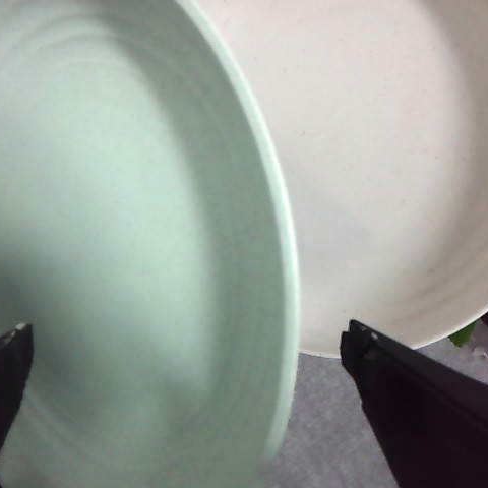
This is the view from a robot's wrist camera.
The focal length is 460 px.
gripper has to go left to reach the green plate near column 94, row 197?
yes
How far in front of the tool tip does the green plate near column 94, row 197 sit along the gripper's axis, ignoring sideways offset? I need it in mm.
Approximately 47 mm.
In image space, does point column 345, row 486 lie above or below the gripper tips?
Below.
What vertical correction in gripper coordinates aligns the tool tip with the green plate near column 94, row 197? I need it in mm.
Up: 29 mm.
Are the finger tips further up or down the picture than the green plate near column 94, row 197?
Down.
